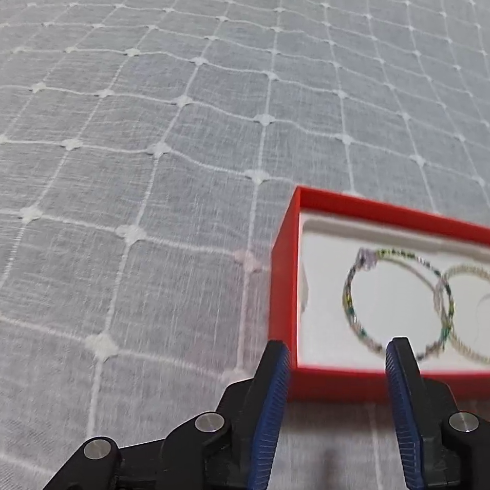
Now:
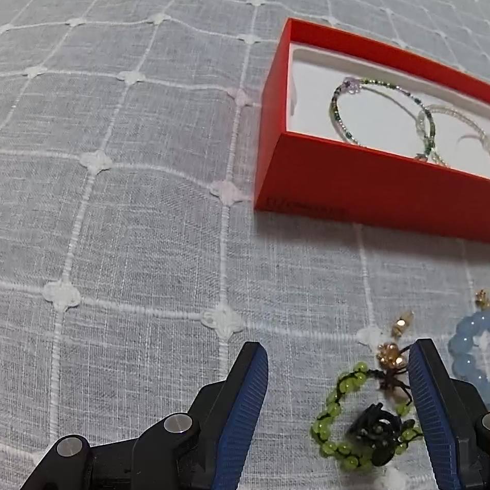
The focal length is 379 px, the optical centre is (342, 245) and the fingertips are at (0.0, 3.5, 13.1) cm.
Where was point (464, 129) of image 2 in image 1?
[484, 288]
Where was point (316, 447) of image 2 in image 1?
out of view
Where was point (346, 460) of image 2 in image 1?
out of view
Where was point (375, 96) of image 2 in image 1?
[392, 266]
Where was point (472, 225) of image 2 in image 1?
[484, 392]
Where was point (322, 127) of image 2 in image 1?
[335, 324]
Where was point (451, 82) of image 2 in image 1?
[472, 236]
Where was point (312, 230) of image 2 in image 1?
[323, 417]
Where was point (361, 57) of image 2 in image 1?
[376, 219]
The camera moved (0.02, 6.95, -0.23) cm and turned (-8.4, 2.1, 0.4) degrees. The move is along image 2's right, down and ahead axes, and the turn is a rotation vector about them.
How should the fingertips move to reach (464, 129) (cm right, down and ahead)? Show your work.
Same point in image 1: (484, 288)
Lens distortion: too large to triangulate
Estimated depth ≈ 22.9 cm
Right of the camera ≈ 7.9 cm
Down from the camera ≈ -7.5 cm
From the fingertips = (right, down, depth) - fingertips = (7.9, -7.5, 22.9) - (0.0, 3.5, 13.1) = (7.9, -11.0, 9.8) cm
If I closed now, would that point be between the fingertips? no
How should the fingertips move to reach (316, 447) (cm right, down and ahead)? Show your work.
Same point in image 1: out of view, so can't triangulate
Estimated depth ≈ 14.0 cm
Right of the camera ≈ -1.1 cm
Down from the camera ≈ 8.3 cm
From the fingertips = (right, down, depth) - fingertips = (-1.1, 8.3, 14.0) - (0.0, 3.5, 13.1) = (-1.1, 4.8, 0.9) cm
If I closed now, would that point be between the fingertips? no
